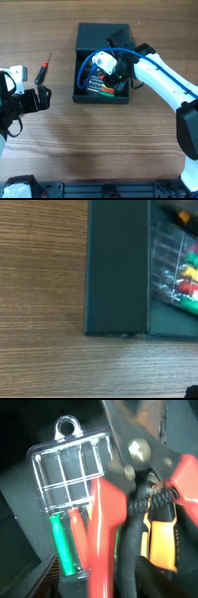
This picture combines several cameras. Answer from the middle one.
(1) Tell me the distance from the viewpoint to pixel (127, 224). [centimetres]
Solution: The camera is 23.7 cm from pixel (127, 224).
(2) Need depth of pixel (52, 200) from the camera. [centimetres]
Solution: Estimated at 27.6 cm.
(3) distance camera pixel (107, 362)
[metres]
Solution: It's 0.288 m away.
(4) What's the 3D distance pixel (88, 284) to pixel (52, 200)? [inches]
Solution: It comes to 3.1 in.
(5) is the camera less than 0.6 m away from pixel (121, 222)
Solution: yes
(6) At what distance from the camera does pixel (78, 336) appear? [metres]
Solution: 0.276 m, roughly.
